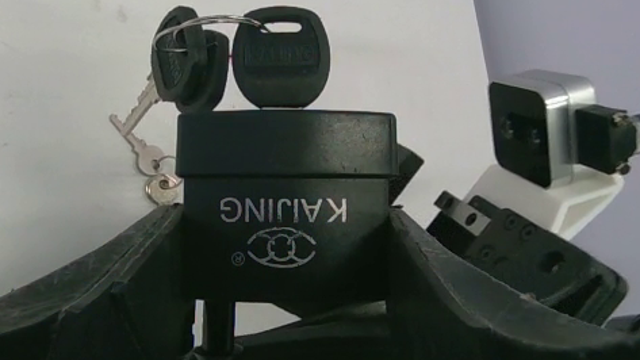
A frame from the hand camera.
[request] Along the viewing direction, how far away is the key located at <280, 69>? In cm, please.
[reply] 13 centimeters
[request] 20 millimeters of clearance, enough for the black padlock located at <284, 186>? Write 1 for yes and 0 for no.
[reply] 0
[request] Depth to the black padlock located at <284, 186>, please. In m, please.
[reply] 0.13 meters
